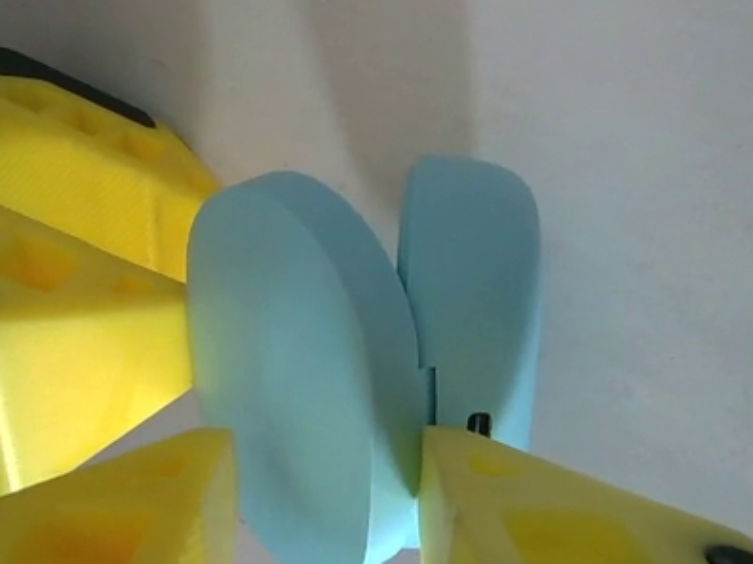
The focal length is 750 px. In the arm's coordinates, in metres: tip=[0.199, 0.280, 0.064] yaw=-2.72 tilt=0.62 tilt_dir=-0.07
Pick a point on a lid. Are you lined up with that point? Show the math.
Lid: at (301, 371)
Spot straight below the gripper: (326, 464)
Gap right in the picture ≈ -0.002 m
Gap up in the picture ≈ 0.012 m
Picture right, in the arm's axes = (cos(yaw), sin(yaw)) = (cos(-2.72), sin(-2.72)) = (-0.912, -0.409)
Picture up, in the arm's axes = (-sin(yaw), cos(yaw)) = (0.409, -0.912)
Move = gap right · picture right + gap up · picture up = -0.002 · (-0.912, -0.409) + 0.012 · (0.409, -0.912) = (0.007, -0.010) m
Target = tip + move = (0.199, 0.280) + (0.007, -0.010) = (0.206, 0.270) m
Distance to move = √(0.007² + (-0.010)²) = 0.012 m
Lined up (within 0.02 m)? 0.012 < 0.02, so yes
